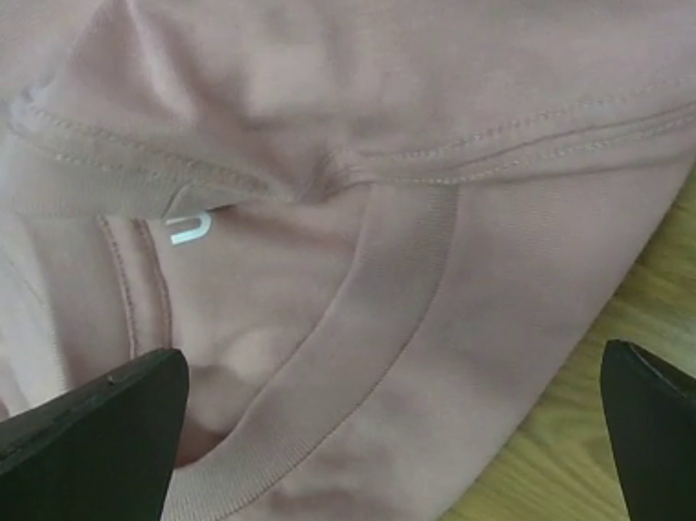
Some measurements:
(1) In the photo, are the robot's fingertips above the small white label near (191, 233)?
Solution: No.
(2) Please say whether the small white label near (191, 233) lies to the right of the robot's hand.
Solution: No.
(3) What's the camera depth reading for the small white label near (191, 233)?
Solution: It's 17.7 cm away.
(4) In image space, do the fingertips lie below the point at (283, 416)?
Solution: No.
